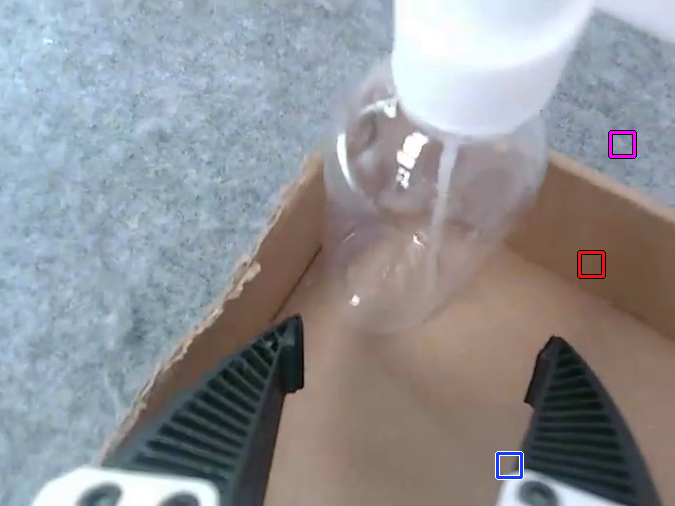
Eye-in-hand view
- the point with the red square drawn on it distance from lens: 15.9 cm
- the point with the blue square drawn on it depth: 15.1 cm
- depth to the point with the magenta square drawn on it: 19.9 cm
